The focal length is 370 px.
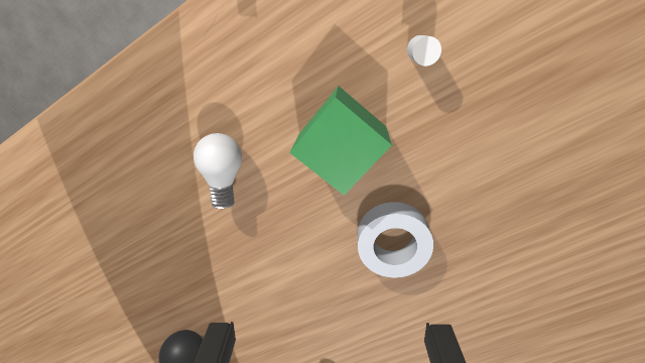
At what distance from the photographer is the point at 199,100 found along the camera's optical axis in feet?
0.861

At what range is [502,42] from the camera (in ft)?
0.763

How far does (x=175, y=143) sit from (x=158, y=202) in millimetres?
54

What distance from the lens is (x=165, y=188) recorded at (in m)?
0.292

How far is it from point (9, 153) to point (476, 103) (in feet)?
1.155

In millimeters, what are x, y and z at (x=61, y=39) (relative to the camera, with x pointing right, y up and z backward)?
(-636, 346, -906)

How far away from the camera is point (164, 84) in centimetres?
26.0

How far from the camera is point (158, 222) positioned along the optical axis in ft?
1.001

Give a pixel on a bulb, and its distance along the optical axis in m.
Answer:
[219,166], 0.246 m

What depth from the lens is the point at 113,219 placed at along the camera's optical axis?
0.307 metres

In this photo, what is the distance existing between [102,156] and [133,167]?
0.025 meters

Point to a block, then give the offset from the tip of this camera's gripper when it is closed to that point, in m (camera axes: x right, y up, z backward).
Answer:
(342, 141), offset (0.009, 0.085, -0.067)

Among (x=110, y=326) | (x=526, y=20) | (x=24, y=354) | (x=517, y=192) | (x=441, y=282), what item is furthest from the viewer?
(x=24, y=354)

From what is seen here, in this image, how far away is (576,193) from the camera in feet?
0.875

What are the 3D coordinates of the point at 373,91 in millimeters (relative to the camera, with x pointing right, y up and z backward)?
(34, 61, -250)

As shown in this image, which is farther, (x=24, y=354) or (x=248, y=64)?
(x=24, y=354)

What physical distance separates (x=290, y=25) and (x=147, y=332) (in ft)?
1.009

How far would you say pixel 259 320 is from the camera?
0.337 meters

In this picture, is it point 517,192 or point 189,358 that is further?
point 189,358

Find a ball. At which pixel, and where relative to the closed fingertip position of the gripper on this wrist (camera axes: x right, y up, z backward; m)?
(180, 347), offset (-0.124, -0.081, -0.166)

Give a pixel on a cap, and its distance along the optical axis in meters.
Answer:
(424,49), 0.214 meters
